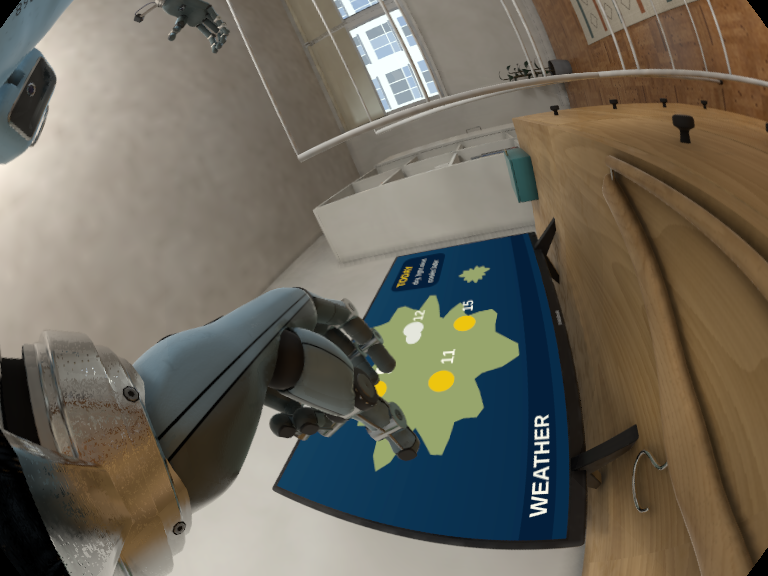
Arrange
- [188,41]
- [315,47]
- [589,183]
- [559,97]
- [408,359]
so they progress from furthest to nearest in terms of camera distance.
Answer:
[315,47], [559,97], [188,41], [408,359], [589,183]

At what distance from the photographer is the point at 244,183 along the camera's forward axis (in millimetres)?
1614

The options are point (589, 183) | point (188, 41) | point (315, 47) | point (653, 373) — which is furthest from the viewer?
point (315, 47)

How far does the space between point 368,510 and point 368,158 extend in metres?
3.16

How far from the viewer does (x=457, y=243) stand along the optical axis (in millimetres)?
1226

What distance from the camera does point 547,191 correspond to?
0.57 m

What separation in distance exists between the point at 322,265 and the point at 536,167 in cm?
130.7

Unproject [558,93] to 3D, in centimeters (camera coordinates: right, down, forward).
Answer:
(167.5, -186.7, 184.9)

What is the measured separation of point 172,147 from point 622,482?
2011 millimetres

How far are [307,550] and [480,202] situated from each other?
51.32 inches

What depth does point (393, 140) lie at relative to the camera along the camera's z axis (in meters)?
2.70

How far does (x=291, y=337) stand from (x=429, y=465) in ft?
1.01

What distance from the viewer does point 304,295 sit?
0.14m

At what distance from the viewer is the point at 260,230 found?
1721 millimetres

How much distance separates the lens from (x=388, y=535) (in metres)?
0.36

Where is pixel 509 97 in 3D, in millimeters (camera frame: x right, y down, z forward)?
(1211, -1838, 2066)

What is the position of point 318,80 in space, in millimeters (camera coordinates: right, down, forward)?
(-733, -2322, 2466)

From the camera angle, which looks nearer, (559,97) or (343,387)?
(343,387)

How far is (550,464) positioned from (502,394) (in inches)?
5.08

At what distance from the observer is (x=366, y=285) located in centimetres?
121.5

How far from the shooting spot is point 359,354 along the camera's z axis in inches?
8.78

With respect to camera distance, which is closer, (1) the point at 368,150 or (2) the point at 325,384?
(2) the point at 325,384

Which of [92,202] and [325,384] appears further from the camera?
[92,202]
